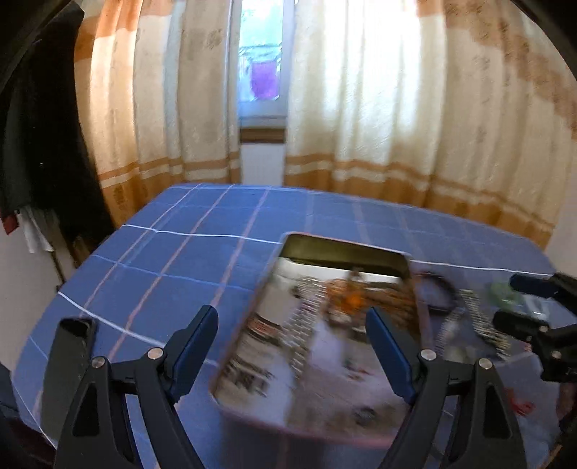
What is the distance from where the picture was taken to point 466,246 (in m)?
0.339

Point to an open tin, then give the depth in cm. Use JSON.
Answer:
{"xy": [343, 249], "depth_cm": 25.2}

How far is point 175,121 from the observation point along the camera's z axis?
0.587 m

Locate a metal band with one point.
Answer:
(483, 321)

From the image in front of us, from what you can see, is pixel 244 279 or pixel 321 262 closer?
pixel 244 279

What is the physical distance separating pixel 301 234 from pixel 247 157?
2.239 ft

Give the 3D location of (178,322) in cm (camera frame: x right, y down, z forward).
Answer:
(-11.4, 7.4, 19.6)

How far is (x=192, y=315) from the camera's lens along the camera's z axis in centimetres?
20.5

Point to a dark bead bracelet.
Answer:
(436,292)

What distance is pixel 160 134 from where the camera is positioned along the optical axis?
0.673m

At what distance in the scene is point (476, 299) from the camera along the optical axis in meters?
0.230

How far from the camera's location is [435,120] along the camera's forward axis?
0.553 m

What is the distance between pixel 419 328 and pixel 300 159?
2.226 ft

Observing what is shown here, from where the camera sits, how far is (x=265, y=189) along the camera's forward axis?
1.500ft

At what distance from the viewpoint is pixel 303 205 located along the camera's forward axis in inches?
15.92

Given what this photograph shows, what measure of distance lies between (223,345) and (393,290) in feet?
0.593

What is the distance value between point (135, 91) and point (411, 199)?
1.170 m

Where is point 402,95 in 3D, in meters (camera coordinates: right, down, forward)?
(0.387, -0.534, 0.557)

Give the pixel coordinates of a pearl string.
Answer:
[307, 325]

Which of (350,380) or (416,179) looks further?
(416,179)

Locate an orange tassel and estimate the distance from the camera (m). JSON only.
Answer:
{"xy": [361, 299], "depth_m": 0.211}

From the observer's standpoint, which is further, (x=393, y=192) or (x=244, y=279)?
(x=393, y=192)
